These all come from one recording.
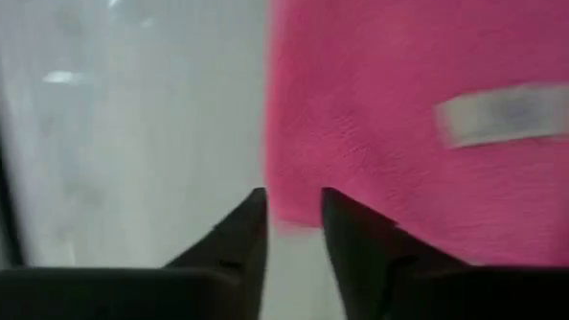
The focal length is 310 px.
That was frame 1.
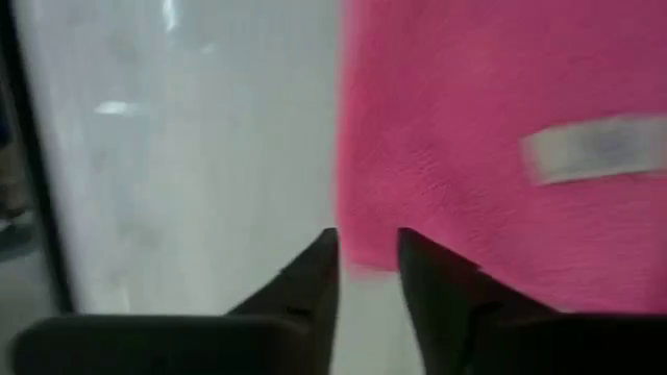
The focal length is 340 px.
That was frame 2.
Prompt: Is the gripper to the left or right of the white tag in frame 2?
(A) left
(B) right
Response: A

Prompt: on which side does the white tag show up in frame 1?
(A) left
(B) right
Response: B

